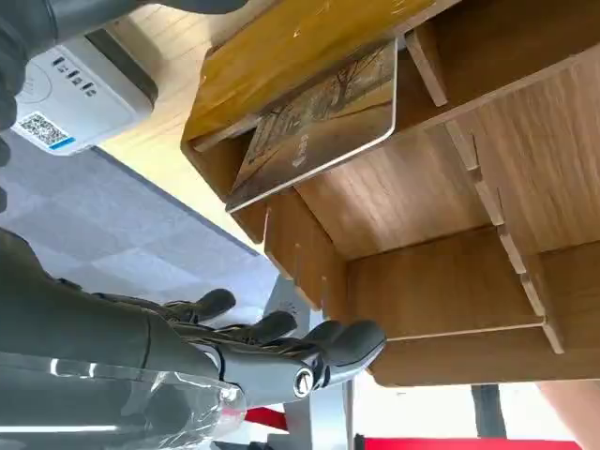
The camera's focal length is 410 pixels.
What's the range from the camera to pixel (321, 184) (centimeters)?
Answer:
21.8 centimeters, roughly.
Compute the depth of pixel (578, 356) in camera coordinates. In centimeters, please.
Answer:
Close to 17.9 centimeters.
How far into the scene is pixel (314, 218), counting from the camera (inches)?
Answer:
Close to 9.3 inches.
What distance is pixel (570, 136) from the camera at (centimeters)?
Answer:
16.6 centimeters, roughly.
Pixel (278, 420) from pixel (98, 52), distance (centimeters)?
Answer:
Approximately 118.0 centimeters.
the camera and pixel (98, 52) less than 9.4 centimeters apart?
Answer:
No.
